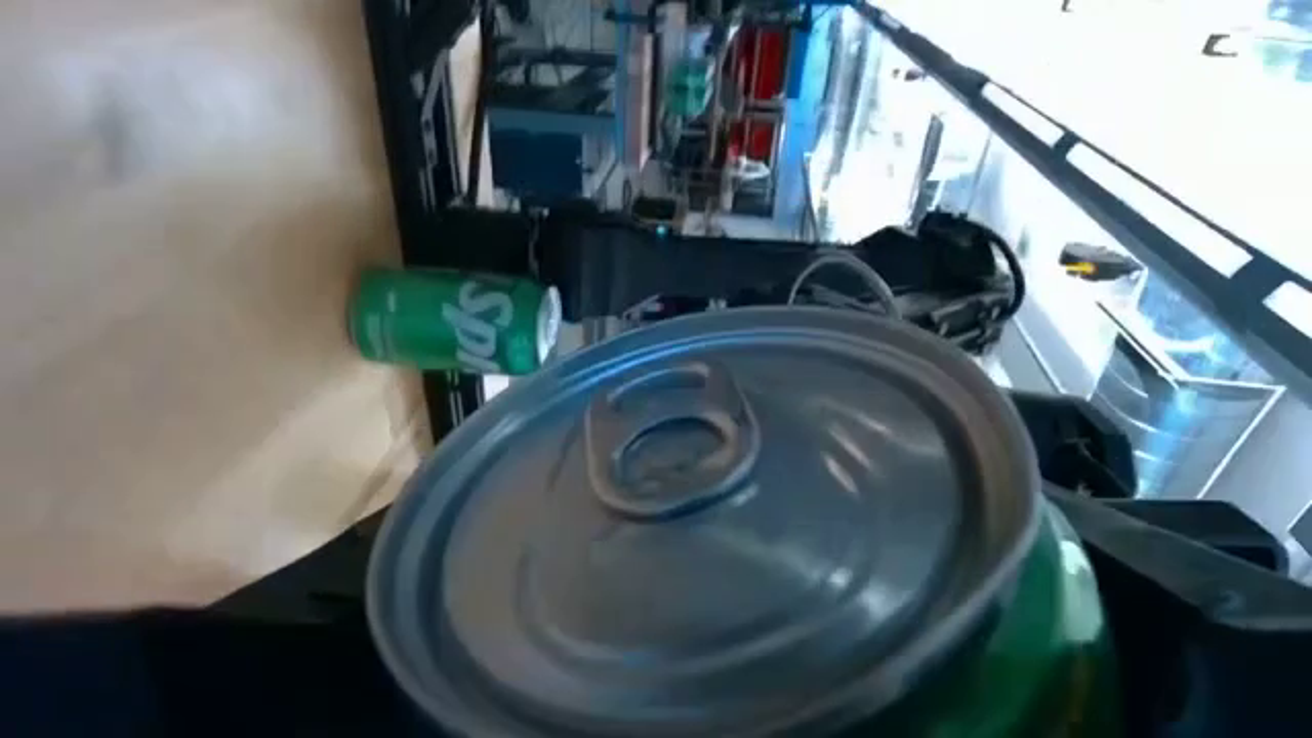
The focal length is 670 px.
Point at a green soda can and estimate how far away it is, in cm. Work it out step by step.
Position in the image: (454, 324)
Edge pixels: (349, 313), (556, 328)
Size in pixels = sqrt((556 - 349)^2 + (328 - 313)^2) = 208 px
Actual size: about 12.5 cm
Depth = focal length * actual size / size in pixels = 670 * 12.5 / 208 = 40.3 cm
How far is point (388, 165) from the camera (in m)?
0.439
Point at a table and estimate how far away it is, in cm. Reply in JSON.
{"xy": [185, 308], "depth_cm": 28.2}
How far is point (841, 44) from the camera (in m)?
4.335
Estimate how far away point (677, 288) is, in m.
0.465
